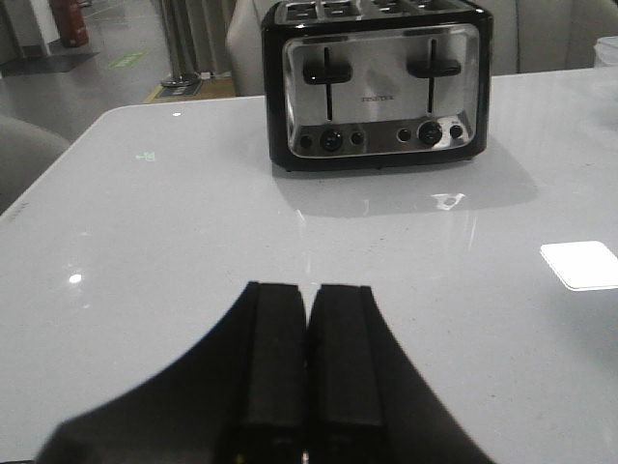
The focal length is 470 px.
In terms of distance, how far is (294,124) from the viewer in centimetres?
54.9

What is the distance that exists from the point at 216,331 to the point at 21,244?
0.49 m

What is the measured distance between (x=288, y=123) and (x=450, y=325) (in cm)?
30.0

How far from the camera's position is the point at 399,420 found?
0.236 feet

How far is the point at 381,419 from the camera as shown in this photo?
0.07 meters

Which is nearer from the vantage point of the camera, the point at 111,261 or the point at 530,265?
the point at 530,265

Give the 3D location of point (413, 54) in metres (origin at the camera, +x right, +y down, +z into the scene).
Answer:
(0.111, -0.167, 0.509)

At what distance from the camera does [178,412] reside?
0.220 ft

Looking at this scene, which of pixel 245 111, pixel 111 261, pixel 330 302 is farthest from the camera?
pixel 245 111

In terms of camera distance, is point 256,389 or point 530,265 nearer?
point 256,389

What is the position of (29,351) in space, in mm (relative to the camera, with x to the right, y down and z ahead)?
(-210, 106, 358)

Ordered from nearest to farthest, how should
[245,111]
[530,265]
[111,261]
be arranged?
[530,265]
[111,261]
[245,111]

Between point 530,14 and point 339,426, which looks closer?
point 339,426

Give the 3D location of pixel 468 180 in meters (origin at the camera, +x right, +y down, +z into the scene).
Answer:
(0.182, -0.034, 0.544)

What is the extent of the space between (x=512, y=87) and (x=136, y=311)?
71.7 centimetres

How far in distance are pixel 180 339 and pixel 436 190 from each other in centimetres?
31.6

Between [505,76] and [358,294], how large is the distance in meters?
0.88

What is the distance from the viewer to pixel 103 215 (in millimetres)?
533

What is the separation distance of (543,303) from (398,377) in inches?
12.90

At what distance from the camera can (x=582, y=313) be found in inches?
13.83

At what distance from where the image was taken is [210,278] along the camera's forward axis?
41.8cm

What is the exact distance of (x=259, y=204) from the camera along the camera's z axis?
53.0 centimetres

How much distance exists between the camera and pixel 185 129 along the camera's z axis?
0.76m
